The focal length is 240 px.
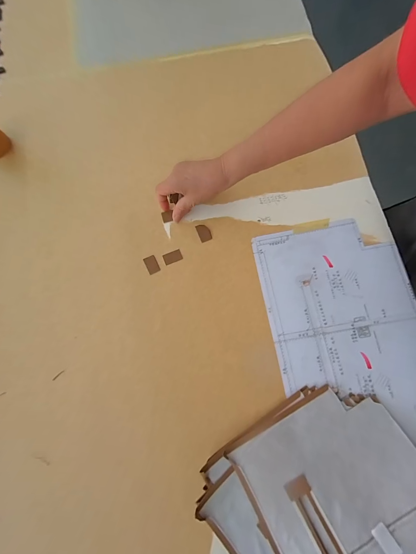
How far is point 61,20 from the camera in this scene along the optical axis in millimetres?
566

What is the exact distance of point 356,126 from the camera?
0.310 m

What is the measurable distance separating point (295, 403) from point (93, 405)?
31.4 cm

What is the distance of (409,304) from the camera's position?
0.398 m

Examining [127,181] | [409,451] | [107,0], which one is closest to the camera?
[409,451]

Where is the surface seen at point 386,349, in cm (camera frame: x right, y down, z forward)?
(28.9, 11.7, 38.8)

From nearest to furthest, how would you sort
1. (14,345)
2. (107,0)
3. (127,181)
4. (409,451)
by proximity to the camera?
1. (409,451)
2. (14,345)
3. (127,181)
4. (107,0)

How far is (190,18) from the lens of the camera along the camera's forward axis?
1.873 ft

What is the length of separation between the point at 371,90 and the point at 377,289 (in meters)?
0.287

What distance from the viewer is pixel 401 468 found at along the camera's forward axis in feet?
1.068

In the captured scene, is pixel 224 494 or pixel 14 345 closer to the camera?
pixel 224 494

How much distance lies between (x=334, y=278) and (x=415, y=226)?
221 millimetres

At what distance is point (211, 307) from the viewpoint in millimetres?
414

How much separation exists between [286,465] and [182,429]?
15.6 cm

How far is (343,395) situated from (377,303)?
0.159 meters

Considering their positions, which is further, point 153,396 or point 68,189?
point 68,189

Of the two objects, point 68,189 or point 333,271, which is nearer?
point 333,271

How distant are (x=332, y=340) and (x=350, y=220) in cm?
21.6

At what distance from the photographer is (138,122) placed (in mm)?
486

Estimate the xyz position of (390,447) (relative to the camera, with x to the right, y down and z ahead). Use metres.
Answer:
(0.255, 0.239, 0.337)

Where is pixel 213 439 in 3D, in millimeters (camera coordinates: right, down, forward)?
(8, 250, 371)

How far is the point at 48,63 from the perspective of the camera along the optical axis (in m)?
0.516

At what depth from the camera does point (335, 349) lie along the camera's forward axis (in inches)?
15.32
